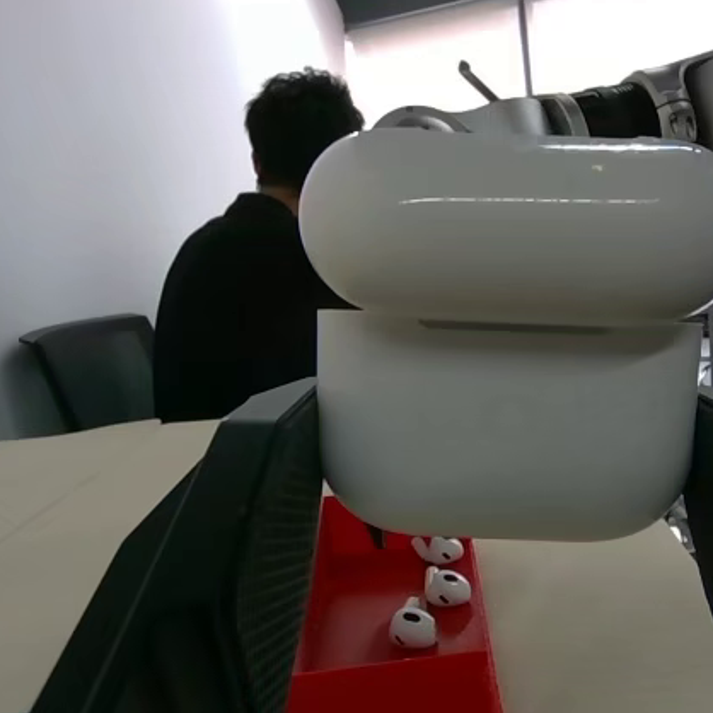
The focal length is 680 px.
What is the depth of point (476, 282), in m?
0.08
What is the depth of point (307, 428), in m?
0.09
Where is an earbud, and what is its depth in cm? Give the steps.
Position in the image: (411, 623)
Edge pixels: (397, 612), (431, 646)
Size in pixels = √((431 − 397)² + (646 − 612)²) = 48 px
Physical size ≈ 1.9 cm
Distance = focal length × physical size ÷ size in pixels = 680 × 1.9 ÷ 48 = 26.9 cm
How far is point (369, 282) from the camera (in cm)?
7.8
